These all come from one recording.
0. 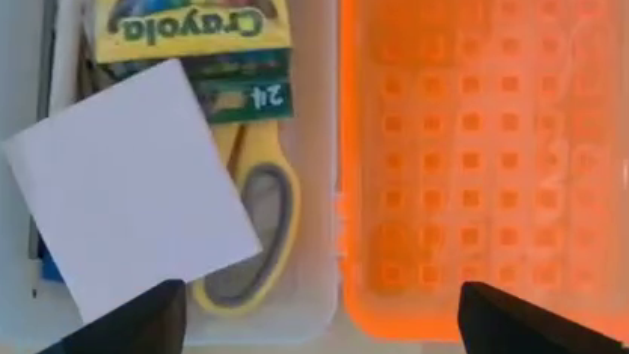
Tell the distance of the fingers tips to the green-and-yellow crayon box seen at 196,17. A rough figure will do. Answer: ~119 mm
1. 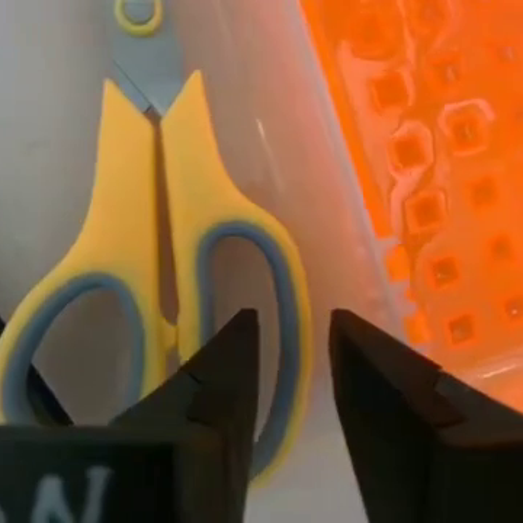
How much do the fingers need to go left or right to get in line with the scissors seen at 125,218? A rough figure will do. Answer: left 35 mm
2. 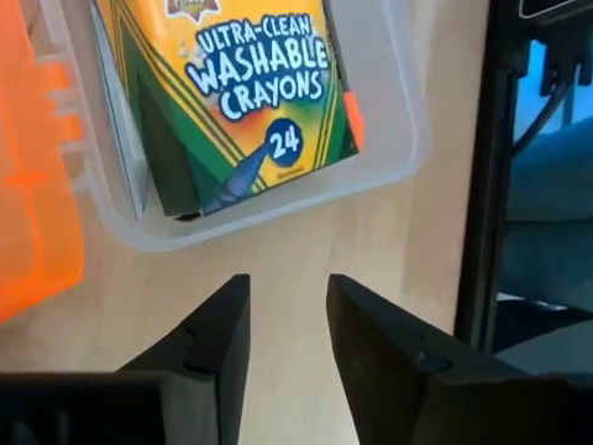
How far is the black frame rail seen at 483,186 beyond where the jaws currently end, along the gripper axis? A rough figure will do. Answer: ~135 mm
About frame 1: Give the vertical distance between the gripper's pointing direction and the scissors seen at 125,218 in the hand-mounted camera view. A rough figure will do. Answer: up 30 mm
